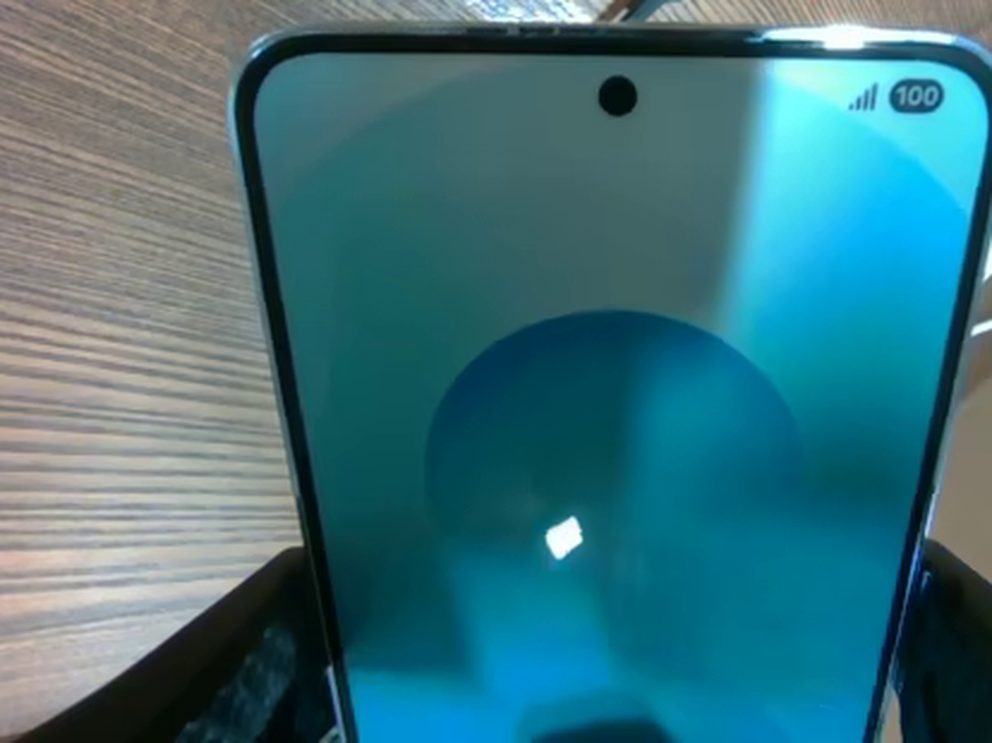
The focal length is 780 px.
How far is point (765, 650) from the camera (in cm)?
9.4
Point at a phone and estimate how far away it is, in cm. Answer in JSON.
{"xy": [621, 236], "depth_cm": 7.6}
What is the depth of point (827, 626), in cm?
9.2
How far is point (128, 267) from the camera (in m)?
0.192
